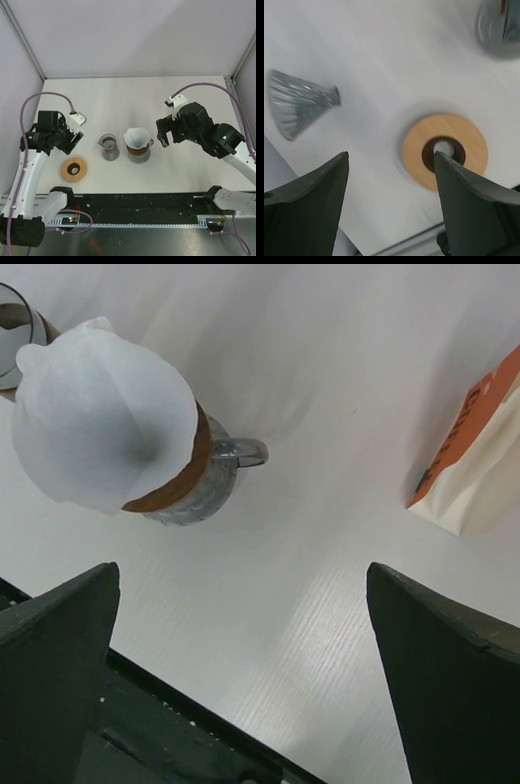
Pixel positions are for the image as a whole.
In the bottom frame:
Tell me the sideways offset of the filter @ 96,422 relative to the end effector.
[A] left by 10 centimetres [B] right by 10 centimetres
[A]
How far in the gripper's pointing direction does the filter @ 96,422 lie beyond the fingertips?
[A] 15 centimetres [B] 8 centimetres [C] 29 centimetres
[A]
